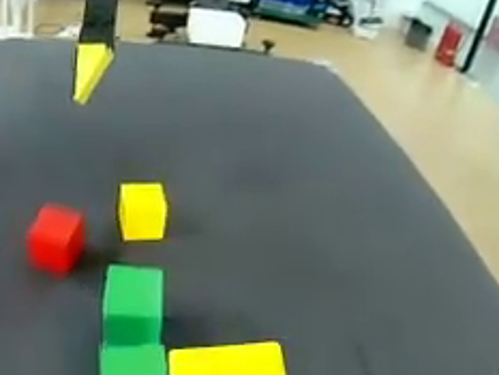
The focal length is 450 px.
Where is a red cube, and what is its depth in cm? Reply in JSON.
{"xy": [56, 241], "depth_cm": 27.2}
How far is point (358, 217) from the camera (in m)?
0.409
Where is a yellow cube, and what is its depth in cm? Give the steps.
Pixel: (142, 208)
Edges: (142, 183), (142, 238)
Size in the image = 238 − 183 = 55 px
True size ≈ 4.1 cm
Depth = focal length × true size / size in the image = 450 × 4.1 / 55 = 33.5 cm
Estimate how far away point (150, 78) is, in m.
0.540
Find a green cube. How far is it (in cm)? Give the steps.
Pixel: (133, 294)
Edges: (103, 306), (161, 306)
Size in the image = 161 − 103 = 58 px
True size ≈ 2.8 cm
Depth = focal length × true size / size in the image = 450 × 2.8 / 58 = 21.7 cm
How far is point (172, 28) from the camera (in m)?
2.683
